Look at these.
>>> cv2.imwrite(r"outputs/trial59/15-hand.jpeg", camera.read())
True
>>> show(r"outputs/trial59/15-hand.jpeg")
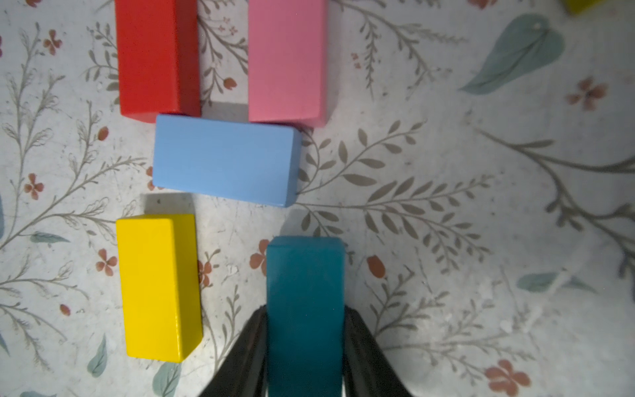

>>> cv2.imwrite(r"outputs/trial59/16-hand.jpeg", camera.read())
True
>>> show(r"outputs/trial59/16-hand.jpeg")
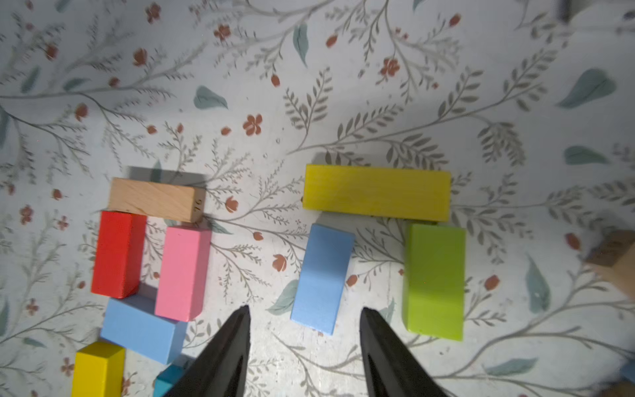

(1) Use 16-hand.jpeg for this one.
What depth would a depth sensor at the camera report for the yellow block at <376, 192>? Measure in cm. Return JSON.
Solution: {"value_cm": 14.1}
